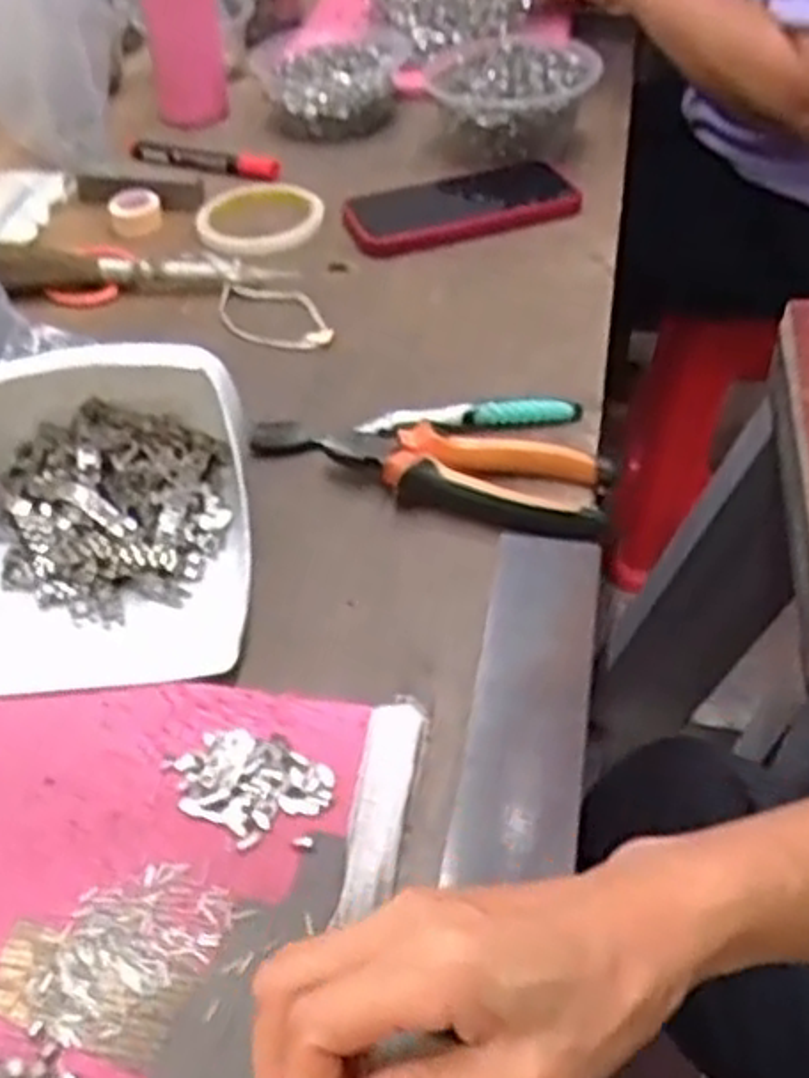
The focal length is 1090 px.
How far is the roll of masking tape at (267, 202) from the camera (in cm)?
84.3
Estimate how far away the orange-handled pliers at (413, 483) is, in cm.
59.2
